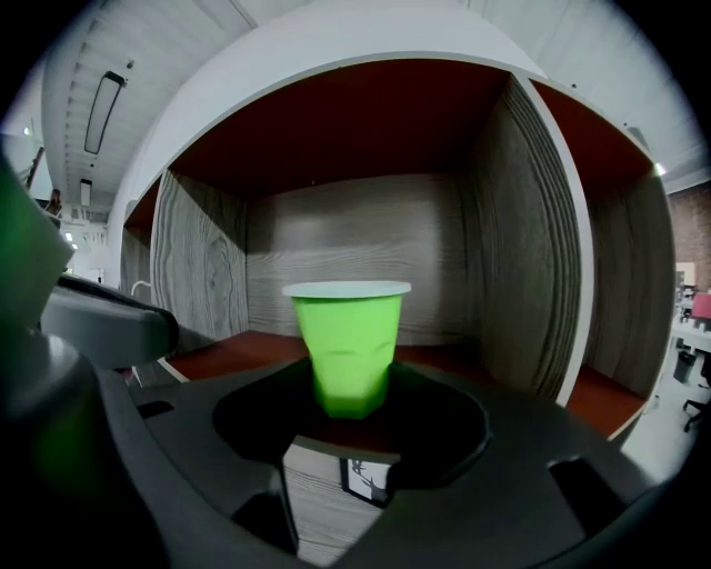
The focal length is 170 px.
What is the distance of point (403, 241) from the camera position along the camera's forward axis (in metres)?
0.180

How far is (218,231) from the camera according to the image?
0.178 m

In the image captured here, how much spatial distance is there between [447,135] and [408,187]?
7.5cm

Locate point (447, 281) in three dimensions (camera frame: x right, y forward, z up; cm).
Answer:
(10.1, 17.1, -0.1)

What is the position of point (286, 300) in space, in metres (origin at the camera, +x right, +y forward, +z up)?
(-0.093, 0.214, -0.026)

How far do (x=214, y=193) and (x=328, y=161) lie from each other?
154mm

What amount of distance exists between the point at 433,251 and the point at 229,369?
23.6cm

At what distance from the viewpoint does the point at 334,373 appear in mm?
75

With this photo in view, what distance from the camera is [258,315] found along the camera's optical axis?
0.741 ft

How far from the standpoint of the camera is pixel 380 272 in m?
0.187

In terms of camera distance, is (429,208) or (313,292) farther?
(429,208)

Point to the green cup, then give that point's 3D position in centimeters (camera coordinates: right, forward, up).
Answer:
(347, 345), at (-0.4, 7.0, -2.8)

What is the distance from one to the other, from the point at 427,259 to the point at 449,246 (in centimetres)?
3.0

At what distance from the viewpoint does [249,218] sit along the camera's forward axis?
0.226 m

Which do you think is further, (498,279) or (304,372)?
(498,279)

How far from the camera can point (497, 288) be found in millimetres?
109

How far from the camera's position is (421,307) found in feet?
0.584

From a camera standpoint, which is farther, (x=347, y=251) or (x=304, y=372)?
(x=347, y=251)
